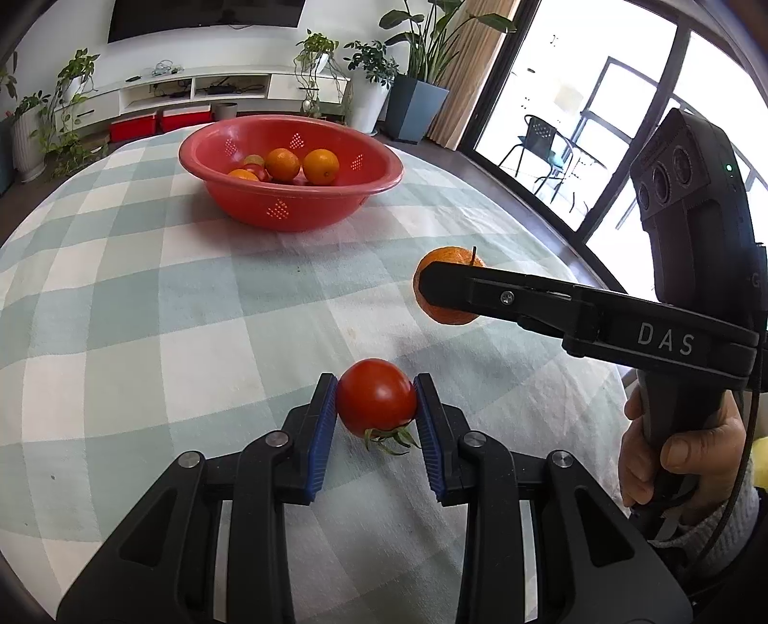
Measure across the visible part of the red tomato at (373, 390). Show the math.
True span ≈ 2.9 cm
Endpoints: (366, 359), (383, 431)
Span in pixels = √((383 - 366)² + (431 - 359)²) = 74 px
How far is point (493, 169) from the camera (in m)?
2.232
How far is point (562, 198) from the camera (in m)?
2.090
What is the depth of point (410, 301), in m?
0.209
